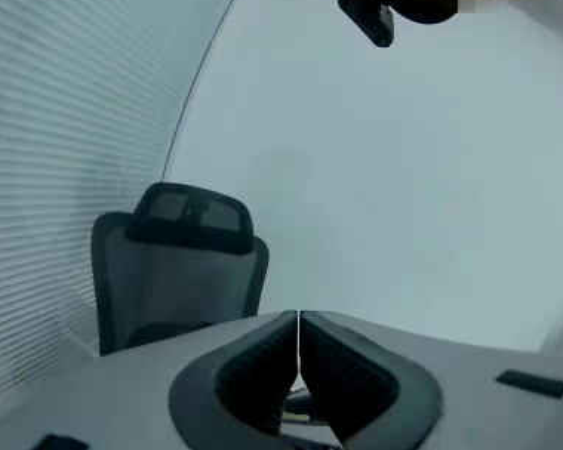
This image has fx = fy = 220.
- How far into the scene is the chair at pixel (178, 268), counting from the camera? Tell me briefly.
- The range from the camera to the chair at pixel (178, 268) is 628 mm.
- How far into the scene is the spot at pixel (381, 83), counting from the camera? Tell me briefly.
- The range from the camera to the spot at pixel (381, 83) is 801 mm.
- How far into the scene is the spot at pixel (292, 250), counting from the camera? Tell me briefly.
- The range from the camera to the spot at pixel (292, 250) is 941 mm.
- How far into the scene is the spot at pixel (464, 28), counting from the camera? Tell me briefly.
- The range from the camera to the spot at pixel (464, 28) is 667 mm.
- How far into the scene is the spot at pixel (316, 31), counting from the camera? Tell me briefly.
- The range from the camera to the spot at pixel (316, 31) is 816 mm.
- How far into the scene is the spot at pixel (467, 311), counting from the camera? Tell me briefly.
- The range from the camera to the spot at pixel (467, 311) is 844 mm.
